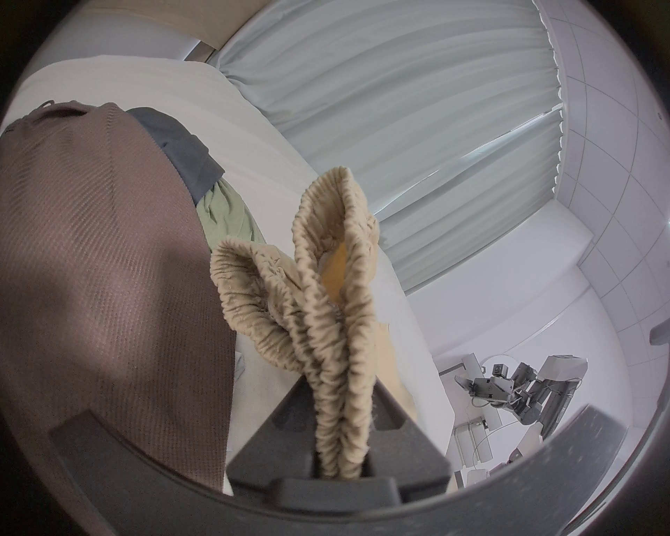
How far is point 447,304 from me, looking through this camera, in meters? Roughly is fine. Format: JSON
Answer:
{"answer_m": 2.0}
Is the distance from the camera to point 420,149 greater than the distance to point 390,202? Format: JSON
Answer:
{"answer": false}
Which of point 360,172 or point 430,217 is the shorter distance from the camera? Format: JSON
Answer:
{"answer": "point 360,172"}
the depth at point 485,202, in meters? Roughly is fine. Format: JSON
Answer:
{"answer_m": 1.4}
